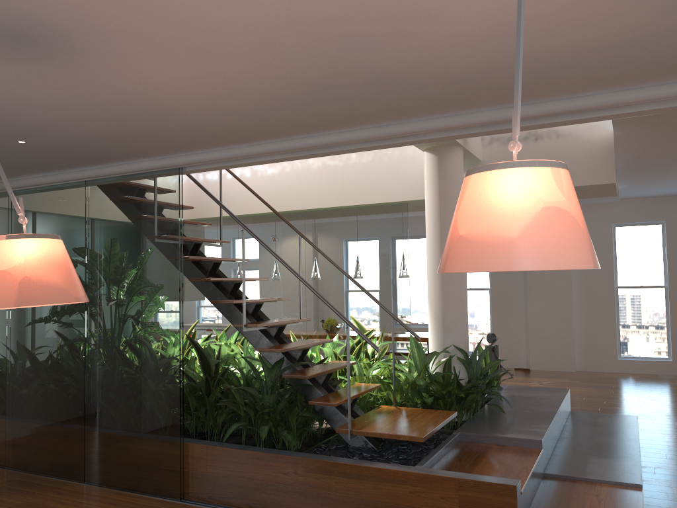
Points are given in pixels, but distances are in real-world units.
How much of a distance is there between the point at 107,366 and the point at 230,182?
9.78 feet

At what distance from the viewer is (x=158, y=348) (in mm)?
4104

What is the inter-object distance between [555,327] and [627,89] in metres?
7.30

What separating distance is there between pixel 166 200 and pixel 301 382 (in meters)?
1.59

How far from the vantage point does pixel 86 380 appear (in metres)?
4.40

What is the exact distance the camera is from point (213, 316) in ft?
22.9

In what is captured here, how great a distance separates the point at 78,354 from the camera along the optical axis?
4.45 metres

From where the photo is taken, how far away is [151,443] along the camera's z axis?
4.10 m

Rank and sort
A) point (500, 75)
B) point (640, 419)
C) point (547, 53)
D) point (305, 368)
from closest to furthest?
point (547, 53), point (500, 75), point (305, 368), point (640, 419)

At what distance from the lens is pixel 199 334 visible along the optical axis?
705 centimetres

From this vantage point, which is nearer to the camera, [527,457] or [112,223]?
[527,457]

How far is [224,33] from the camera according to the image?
209cm

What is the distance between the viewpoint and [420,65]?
2.43m

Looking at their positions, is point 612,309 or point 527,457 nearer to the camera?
point 527,457

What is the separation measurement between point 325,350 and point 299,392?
1250 mm

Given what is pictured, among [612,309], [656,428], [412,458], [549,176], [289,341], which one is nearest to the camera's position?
[549,176]

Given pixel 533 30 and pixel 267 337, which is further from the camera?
pixel 267 337

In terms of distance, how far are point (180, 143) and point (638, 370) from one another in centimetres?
817

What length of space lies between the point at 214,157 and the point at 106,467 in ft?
7.88

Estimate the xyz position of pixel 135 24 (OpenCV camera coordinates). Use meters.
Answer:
(-0.69, -0.78, 2.00)

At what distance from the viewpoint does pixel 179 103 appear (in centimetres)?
287

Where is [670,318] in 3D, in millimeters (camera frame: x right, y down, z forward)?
(5023, 976, 8882)

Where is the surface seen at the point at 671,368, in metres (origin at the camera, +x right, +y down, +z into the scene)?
(5.02, 1.72, 8.84)
